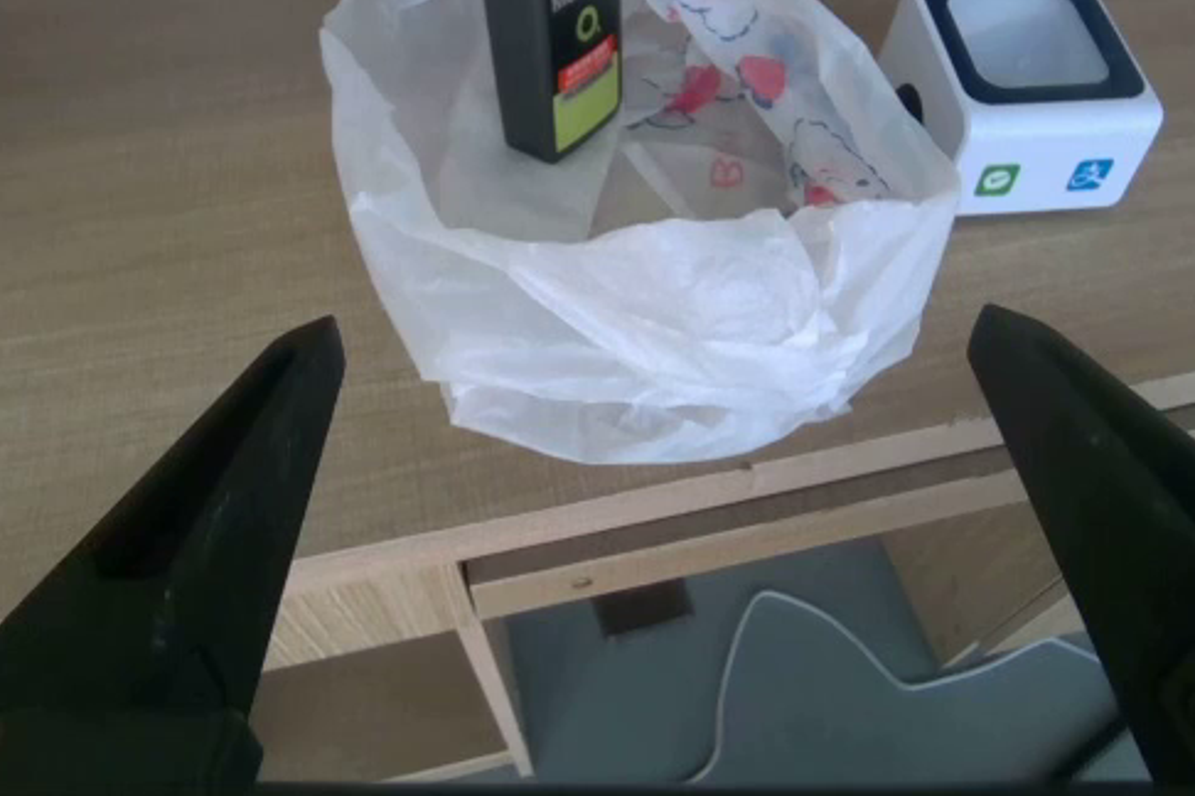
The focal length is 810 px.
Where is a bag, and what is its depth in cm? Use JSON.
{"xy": [657, 296], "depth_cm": 22.8}
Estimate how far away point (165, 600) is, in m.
0.077
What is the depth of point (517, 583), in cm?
38.8
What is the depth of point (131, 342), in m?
0.339
